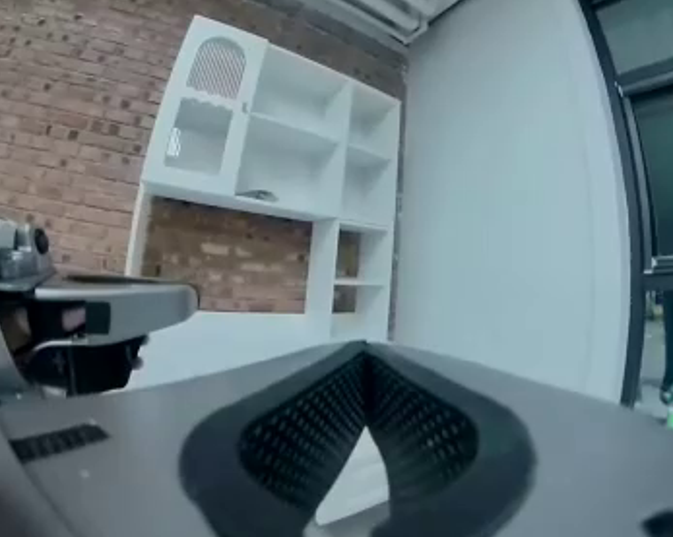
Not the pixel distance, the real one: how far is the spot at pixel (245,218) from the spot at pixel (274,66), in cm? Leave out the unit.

66.6

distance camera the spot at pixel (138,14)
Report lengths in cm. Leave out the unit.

91.0

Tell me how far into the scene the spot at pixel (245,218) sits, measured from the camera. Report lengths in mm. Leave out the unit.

1262

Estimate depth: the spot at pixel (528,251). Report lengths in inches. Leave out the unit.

39.4

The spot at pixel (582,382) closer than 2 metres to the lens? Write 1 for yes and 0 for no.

1

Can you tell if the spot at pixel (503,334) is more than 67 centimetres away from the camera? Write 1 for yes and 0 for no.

1

